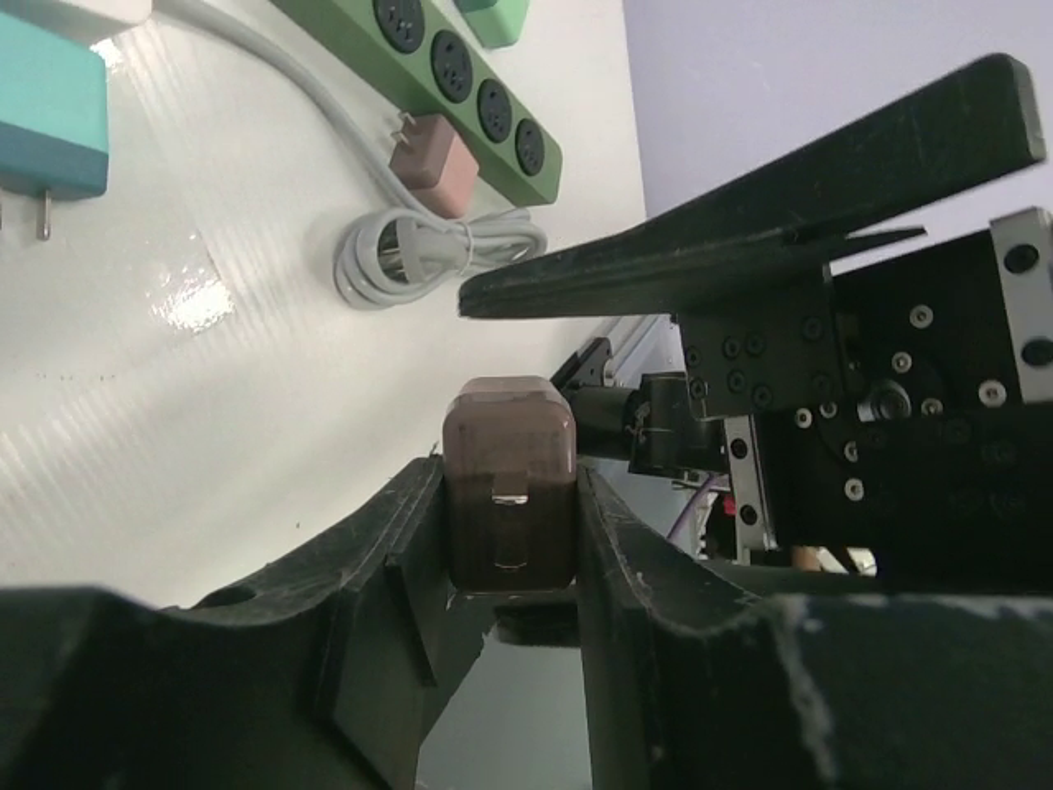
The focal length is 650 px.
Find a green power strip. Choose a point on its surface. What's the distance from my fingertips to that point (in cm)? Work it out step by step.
Where the fingertips would meet: at (513, 471), depth ~ 15.0 cm
Green power strip: at (400, 45), depth ~ 31.0 cm
Ahead = object depth - fingertip depth = 31.0 - 15.0 = 16.0 cm
Right of the fingertips ~ -6.0 cm
Down from the fingertips ~ -18.8 cm
Straight-line distance = sqrt(ahead**2 + right**2 + down**2) = sqrt(16.0**2 + (-6.0)**2 + (-18.8)**2) = 25.4 cm
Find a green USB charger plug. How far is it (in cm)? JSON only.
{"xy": [53, 81], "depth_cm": 19.0}
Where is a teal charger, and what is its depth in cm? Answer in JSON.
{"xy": [499, 25], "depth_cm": 39.8}
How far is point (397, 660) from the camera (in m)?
0.097
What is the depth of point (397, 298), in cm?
33.8
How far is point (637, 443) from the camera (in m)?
0.497
